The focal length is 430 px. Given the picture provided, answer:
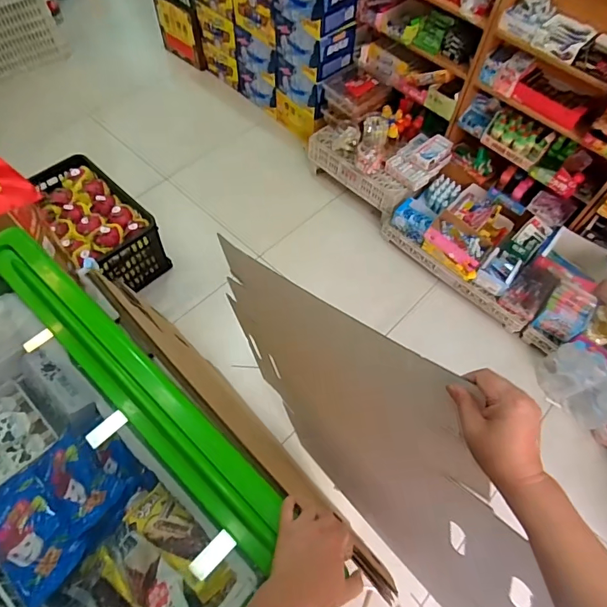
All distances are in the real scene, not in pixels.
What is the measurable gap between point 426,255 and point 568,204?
53.8cm

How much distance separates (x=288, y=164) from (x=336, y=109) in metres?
0.342

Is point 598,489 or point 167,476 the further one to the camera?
point 598,489

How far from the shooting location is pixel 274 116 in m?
2.138

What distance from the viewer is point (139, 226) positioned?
4.946 ft

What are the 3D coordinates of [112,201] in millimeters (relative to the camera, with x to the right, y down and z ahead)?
(-679, -363, 1581)

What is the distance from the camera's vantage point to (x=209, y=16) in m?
2.058

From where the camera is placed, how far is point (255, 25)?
1894 mm

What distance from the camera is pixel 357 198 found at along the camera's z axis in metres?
1.906

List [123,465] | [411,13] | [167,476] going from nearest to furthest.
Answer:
1. [167,476]
2. [123,465]
3. [411,13]

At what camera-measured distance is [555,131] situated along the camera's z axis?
141.1 cm

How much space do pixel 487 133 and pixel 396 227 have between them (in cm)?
47.2

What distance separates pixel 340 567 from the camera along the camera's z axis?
51.2 cm

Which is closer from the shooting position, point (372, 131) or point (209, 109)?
point (372, 131)

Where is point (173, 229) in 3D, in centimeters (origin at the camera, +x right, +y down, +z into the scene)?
(-49.9, -28.4, 170.0)

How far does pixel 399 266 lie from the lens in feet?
6.009

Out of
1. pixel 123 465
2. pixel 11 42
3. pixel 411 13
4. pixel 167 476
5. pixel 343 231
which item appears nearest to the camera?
pixel 167 476

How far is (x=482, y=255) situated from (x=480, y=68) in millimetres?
639

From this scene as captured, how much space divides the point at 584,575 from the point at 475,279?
132.9 centimetres

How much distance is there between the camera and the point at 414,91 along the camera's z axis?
1.698 metres

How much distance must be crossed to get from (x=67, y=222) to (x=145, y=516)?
1.148 m

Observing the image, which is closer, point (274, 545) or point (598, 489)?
point (274, 545)

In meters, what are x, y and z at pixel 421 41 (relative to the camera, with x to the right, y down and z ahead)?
(0.440, -0.966, 1.594)
